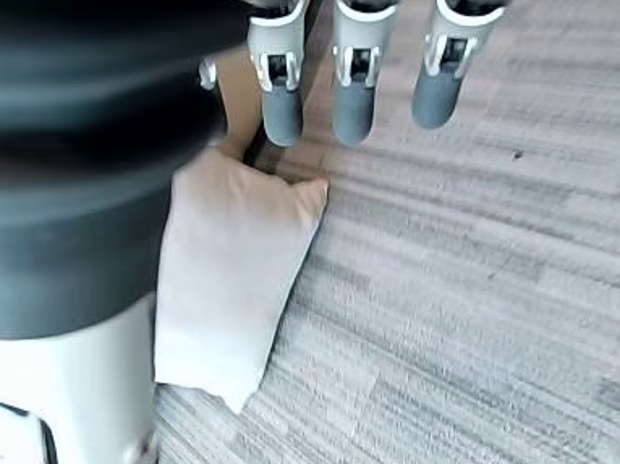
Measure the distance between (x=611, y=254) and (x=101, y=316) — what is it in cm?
61.8

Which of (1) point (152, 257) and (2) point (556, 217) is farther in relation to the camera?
(2) point (556, 217)

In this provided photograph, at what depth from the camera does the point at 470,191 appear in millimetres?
682

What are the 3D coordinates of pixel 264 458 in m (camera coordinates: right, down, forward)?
(-0.068, 0.341, 0.761)

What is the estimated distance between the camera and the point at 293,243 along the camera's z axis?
0.807 m

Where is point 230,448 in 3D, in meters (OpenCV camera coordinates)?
(-0.125, 0.342, 0.793)

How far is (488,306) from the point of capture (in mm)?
637

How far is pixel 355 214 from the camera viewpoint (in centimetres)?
76.8

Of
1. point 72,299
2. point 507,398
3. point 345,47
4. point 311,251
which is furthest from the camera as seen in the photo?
point 311,251

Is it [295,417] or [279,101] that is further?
[295,417]

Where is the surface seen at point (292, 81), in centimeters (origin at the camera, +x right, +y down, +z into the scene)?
(-0.6, -4.7, 15.9)

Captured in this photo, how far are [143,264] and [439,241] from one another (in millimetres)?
649

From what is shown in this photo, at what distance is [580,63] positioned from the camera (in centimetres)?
64.3

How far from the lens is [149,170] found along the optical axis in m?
0.060

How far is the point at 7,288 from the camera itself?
0.061 m

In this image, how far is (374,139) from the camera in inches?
30.77

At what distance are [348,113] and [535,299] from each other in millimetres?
504

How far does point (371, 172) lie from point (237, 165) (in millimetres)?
225

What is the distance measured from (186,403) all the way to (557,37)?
2.489 ft

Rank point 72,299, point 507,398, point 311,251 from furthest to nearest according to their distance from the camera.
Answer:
point 311,251
point 507,398
point 72,299

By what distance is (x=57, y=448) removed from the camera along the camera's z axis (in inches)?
3.04

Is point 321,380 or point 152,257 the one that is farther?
point 321,380
